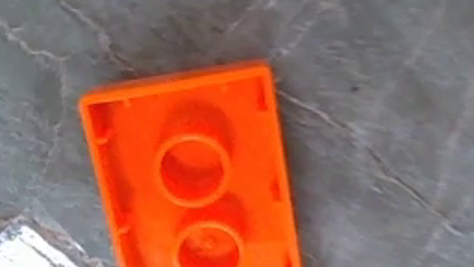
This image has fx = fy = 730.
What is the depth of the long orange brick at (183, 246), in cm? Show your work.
Physical size ≈ 3.2 cm
Endpoints: (118, 259), (297, 226)
Size in the image = sqrt((297 - 118)^2 + (259 - 226)^2) = 182 px
Depth = focal length * physical size / size in the image = 730 * 3.2 / 182 = 12.8 cm
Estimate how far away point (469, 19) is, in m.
0.131
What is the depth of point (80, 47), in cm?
12.9
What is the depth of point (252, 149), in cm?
12.9
